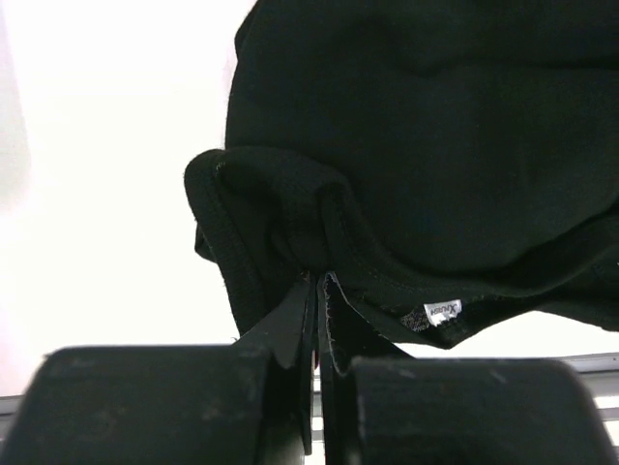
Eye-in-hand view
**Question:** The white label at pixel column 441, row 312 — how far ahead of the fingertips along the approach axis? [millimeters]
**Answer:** 14 millimeters

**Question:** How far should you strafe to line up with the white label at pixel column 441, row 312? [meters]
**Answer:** 0.065 meters to the right

